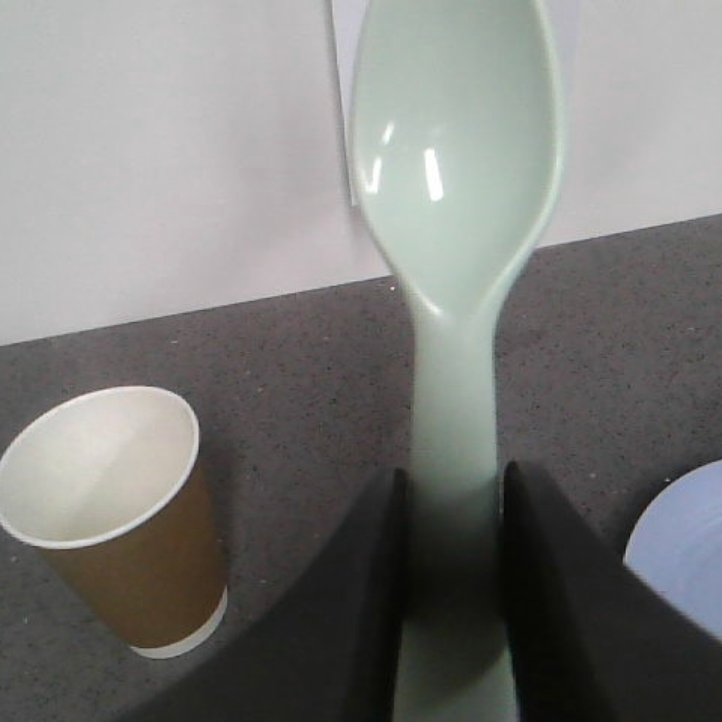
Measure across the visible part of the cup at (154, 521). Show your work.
Real size ≈ 13.3 cm
Edges: (43, 416), (226, 589)
Apparent size = √((226 − 43)² + (589 − 416)²) = 252 px
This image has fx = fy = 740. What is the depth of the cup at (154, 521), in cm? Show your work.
Depth = focal length × real size / apparent size = 740 × 13.3 / 252 = 39.1 cm
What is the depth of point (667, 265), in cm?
64.8
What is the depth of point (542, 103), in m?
0.130
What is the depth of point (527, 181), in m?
0.129
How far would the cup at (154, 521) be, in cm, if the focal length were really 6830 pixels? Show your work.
Depth = focal length × real size / apparent size = 6830 × 13.3 / 252 = 360.5 cm
